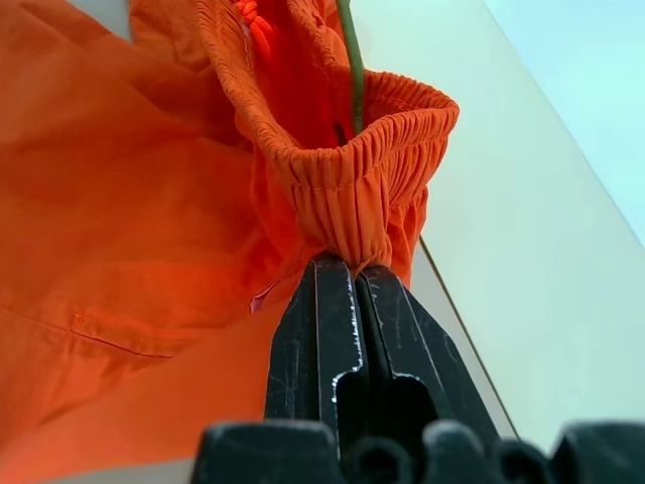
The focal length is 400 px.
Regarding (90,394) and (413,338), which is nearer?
(413,338)

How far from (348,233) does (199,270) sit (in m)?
0.140

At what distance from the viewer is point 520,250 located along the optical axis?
357 millimetres

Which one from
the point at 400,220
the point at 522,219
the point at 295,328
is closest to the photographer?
the point at 295,328

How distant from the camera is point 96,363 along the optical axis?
179 millimetres

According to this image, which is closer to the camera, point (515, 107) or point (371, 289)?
point (371, 289)

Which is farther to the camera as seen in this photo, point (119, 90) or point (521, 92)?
point (521, 92)

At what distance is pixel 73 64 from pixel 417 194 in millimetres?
213

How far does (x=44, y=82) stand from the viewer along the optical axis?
21.1cm

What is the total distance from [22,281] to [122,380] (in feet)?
0.217

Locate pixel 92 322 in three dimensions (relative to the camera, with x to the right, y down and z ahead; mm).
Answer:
(-104, 37, 182)

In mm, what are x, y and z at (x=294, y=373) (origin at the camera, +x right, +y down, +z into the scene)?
(-3, 20, 59)

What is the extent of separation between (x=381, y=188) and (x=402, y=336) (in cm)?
3.6

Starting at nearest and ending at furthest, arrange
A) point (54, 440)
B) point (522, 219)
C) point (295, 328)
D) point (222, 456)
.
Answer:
point (222, 456) → point (295, 328) → point (54, 440) → point (522, 219)

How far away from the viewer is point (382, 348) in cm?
6.4

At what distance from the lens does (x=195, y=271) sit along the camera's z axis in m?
0.205

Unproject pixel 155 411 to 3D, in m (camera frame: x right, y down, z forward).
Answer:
(-0.073, 0.077, 0.178)

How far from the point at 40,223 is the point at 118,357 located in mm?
79

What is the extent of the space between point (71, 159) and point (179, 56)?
0.307ft

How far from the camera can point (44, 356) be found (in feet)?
0.569

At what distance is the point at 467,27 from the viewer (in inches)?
17.60

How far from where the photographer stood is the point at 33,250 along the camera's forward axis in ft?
0.621

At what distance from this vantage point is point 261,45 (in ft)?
0.461
